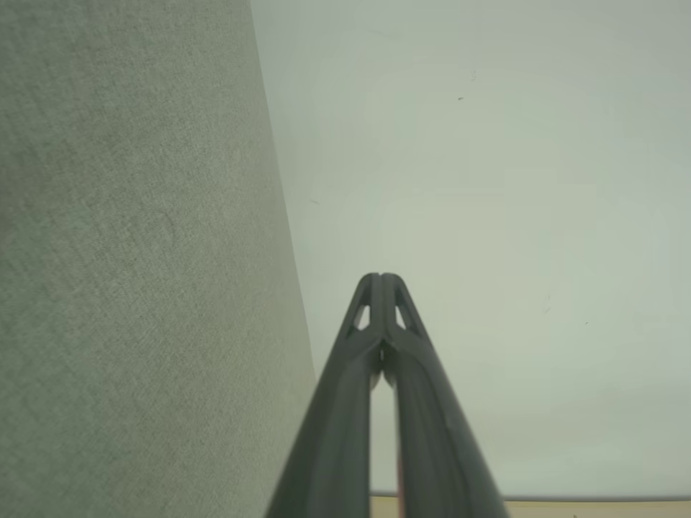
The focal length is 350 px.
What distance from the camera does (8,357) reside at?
12.7 cm

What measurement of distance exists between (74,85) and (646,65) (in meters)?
0.586

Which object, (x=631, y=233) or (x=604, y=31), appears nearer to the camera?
(x=604, y=31)

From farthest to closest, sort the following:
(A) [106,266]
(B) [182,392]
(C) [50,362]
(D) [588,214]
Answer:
(D) [588,214] > (B) [182,392] > (A) [106,266] > (C) [50,362]

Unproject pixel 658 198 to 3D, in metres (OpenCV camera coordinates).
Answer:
(0.459, -0.090, 0.477)

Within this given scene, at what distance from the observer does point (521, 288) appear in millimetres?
579

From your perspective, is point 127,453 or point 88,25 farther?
point 127,453

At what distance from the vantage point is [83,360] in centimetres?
15.8

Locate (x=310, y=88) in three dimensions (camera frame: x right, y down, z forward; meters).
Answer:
(-0.046, -0.233, 0.490)

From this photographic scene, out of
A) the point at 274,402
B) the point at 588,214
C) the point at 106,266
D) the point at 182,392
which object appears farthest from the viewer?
the point at 588,214

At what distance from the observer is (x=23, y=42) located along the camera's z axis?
0.129 meters

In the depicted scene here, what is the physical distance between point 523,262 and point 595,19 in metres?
0.336

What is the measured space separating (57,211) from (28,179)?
1.6 centimetres

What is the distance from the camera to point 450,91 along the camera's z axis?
463 mm

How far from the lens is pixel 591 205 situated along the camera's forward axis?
0.497 m

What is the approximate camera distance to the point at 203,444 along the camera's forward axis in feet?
0.826

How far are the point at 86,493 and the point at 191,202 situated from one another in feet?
0.548

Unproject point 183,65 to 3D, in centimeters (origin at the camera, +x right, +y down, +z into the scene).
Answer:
(-10.1, -12.2, 22.8)

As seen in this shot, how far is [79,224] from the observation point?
154 mm

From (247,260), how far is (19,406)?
0.722 feet

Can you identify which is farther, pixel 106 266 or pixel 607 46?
pixel 607 46

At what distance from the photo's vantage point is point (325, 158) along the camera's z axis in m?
0.525

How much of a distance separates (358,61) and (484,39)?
0.533 feet
